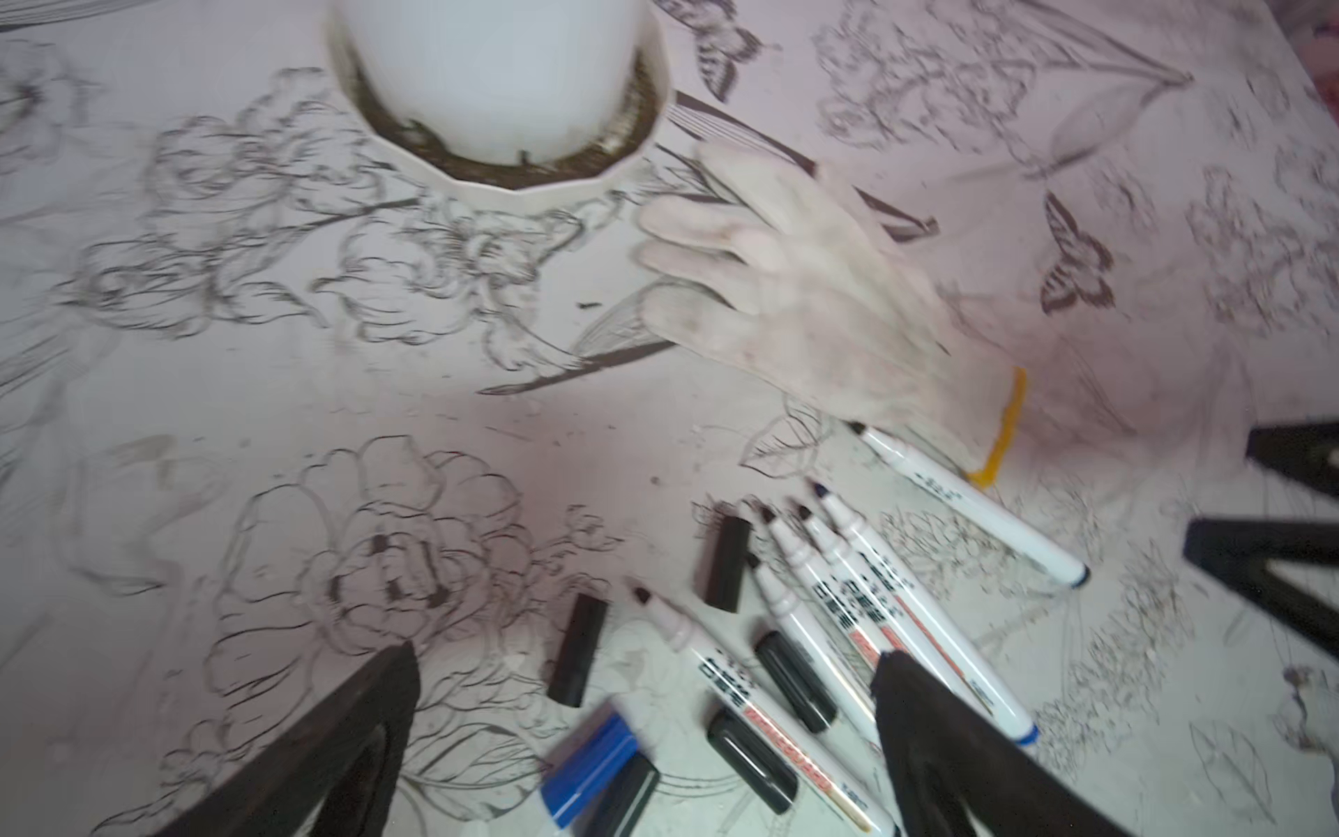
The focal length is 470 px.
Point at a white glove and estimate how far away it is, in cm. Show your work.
Position in the image: (834, 323)
Endpoints: (643, 207), (1015, 376)
Apparent size = √((1015 − 643)² + (376 − 207)²) = 409 px
Physical size ≈ 21.1 cm
Depth = focal length × physical size / apparent size = 470 × 21.1 / 409 = 24.2 cm
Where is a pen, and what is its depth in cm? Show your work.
Position in the image: (895, 451)
Endpoints: (851, 422), (1085, 580)
Apparent size = √((1085 − 851)² + (580 − 422)²) = 282 px
Physical size ≈ 13.2 cm
Depth = focal length × physical size / apparent size = 470 × 13.2 / 282 = 22.0 cm
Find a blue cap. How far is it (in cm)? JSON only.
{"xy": [588, 771], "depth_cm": 15.8}
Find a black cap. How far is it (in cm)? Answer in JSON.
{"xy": [588, 612], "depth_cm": 17.3}
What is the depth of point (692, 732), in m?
0.179
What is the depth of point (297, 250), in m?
0.200
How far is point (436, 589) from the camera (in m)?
0.176
